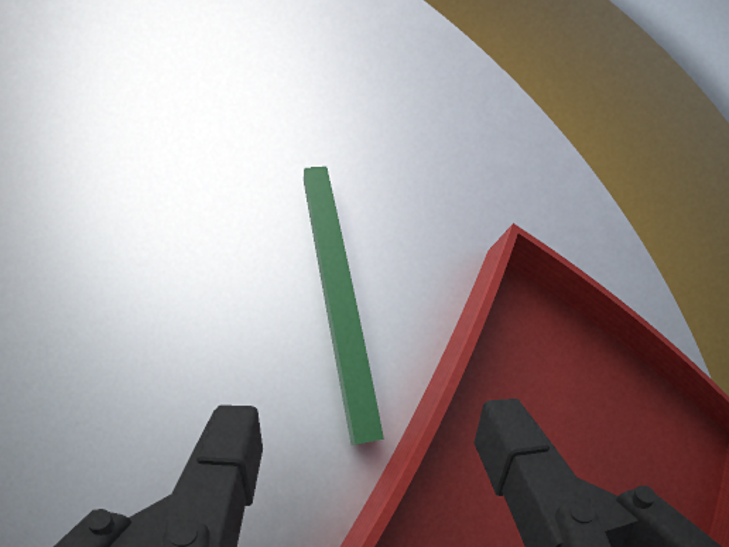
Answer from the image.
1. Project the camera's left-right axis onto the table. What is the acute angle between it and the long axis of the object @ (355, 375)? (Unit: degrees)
78
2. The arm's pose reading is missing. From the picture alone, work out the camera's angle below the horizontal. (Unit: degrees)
62
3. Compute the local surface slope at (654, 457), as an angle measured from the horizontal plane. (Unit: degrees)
0
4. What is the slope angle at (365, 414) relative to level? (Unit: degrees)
0
